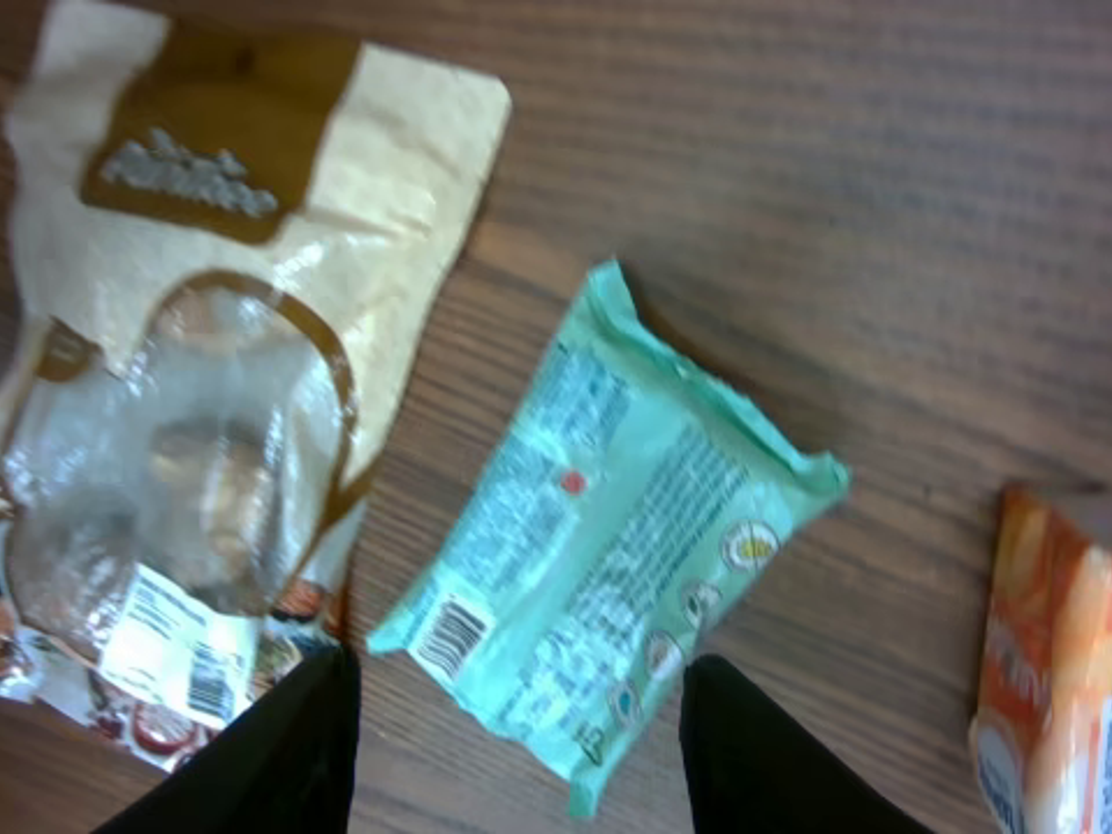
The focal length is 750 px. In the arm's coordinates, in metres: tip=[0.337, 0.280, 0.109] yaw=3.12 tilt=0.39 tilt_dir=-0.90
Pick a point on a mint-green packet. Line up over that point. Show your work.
Mint-green packet: pixel (649, 489)
Spot straight below the gripper: (622, 515)
Error right in the image ≈ 0.006 m
Error up in the image ≈ 0.007 m
Image right, in the arm's axes = (cos(yaw), sin(yaw)) = (cos(3.12), sin(3.12)) = (-1.000, 0.022)
Image up, in the arm's axes = (-sin(yaw), cos(yaw)) = (-0.022, -1.000)
Move = error right × image right + error up × image up = 0.006 × (-1.000, 0.022) + 0.007 × (-0.022, -1.000) = (-0.006, -0.007) m
New position = tip + move = (0.337, 0.280) + (-0.006, -0.007) = (0.331, 0.273) m
Distance to move = √((-0.006)² + (-0.007)²) = 0.009 m
Already lined up (within 0.02 m)? 0.009 < 0.02, so yes
